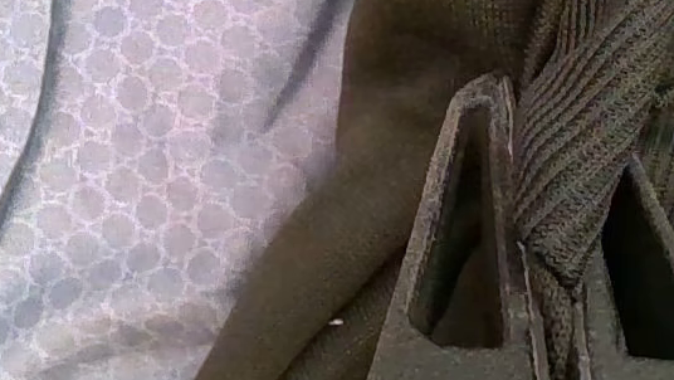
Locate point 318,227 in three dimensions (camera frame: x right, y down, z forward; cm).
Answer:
(-0.3, 0.7, 16.6)

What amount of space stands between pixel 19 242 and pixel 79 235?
13 millimetres

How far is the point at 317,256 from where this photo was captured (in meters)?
0.163

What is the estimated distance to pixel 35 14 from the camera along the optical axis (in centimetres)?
19.8

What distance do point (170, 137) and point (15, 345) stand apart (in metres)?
0.055

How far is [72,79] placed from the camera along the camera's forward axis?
19.9 cm

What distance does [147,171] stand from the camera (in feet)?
0.644

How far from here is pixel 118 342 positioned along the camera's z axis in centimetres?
19.2

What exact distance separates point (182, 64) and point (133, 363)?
0.225ft

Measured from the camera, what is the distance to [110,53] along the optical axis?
199mm

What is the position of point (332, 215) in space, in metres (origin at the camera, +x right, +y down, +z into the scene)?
(0.000, 0.005, 0.166)

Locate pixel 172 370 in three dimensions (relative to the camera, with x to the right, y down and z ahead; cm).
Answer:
(-3.5, 3.9, 19.1)

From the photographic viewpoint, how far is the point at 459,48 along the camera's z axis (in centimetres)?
16.0

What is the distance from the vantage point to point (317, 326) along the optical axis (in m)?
0.159

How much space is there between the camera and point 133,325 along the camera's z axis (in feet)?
0.629

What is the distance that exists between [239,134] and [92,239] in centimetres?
4.0
